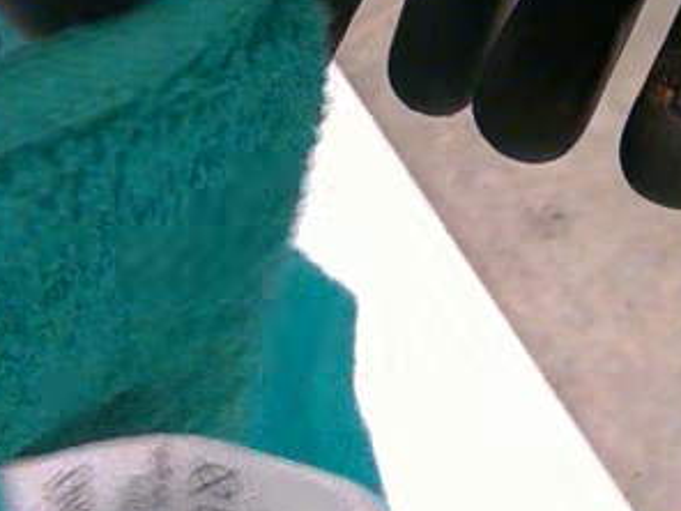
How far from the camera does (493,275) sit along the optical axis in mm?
692

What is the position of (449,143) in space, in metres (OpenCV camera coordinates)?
(0.085, -0.087, 0.697)

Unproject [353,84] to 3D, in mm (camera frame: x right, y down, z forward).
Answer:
(11, -140, 729)

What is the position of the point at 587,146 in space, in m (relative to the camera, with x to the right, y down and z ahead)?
(0.180, -0.080, 0.646)

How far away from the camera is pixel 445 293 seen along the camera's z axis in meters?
0.642

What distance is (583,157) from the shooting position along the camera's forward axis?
0.649m

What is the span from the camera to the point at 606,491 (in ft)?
2.135

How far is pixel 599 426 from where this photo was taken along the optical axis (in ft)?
2.191

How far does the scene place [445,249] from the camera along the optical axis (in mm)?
682

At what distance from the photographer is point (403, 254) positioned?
62.6 centimetres

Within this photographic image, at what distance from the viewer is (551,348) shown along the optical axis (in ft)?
2.225

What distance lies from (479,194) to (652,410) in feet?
0.661

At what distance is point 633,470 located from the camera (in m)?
0.660
